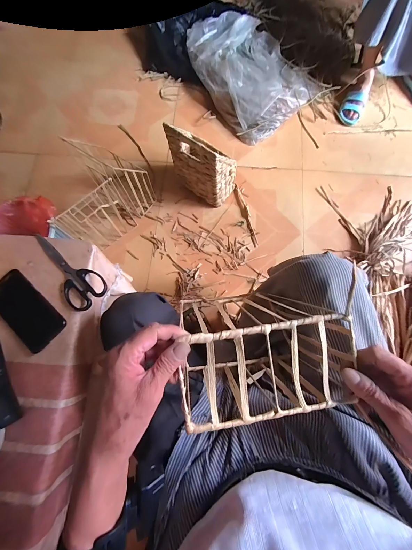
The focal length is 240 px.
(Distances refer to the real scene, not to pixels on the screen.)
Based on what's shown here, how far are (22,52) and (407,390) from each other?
1964 mm

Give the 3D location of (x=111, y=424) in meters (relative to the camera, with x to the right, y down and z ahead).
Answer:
(-0.088, 0.138, 0.220)

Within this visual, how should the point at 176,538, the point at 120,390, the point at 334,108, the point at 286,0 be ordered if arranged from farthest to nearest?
the point at 286,0, the point at 334,108, the point at 176,538, the point at 120,390

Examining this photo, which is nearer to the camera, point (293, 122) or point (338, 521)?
point (338, 521)

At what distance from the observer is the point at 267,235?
3.061 ft

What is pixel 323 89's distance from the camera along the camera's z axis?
111.6cm

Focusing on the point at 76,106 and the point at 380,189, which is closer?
the point at 380,189

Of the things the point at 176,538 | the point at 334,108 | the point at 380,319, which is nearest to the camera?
the point at 176,538

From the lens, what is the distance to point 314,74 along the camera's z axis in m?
1.104

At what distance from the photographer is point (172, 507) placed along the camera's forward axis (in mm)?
318

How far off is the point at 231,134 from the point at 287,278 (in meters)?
0.890

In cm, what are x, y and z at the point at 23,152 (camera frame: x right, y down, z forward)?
(-83.4, -55.8, 108.5)

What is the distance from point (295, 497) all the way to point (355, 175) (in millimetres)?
1142

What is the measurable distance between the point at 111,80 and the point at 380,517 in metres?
1.658

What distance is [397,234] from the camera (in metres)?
0.889

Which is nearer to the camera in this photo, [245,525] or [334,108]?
[245,525]

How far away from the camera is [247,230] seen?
37.50 inches

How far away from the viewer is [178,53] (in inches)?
44.97

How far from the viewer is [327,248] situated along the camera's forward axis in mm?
931

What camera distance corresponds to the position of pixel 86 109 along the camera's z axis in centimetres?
113.7

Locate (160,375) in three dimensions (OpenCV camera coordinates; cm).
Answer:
(-4.7, 10.4, 24.7)

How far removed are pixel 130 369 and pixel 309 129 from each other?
1.253m

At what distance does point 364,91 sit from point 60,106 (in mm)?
1398
